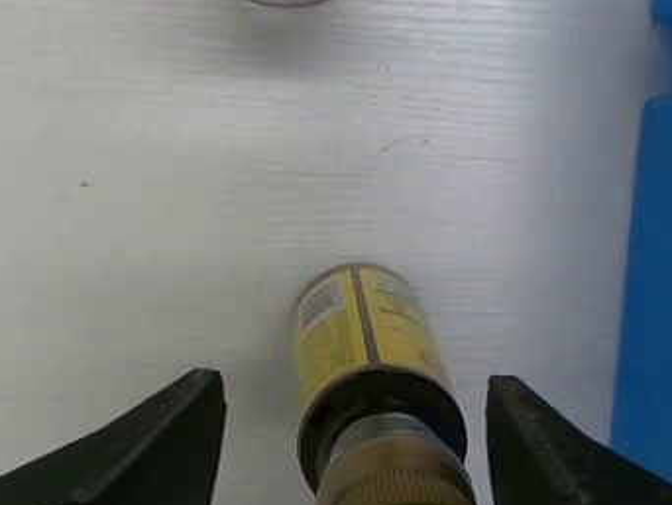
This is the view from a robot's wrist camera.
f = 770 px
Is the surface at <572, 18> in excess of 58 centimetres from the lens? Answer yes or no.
No.
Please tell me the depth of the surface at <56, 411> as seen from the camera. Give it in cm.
Approx. 26.9 centimetres.
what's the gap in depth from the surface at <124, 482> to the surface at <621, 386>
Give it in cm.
Approx. 16.9 centimetres.
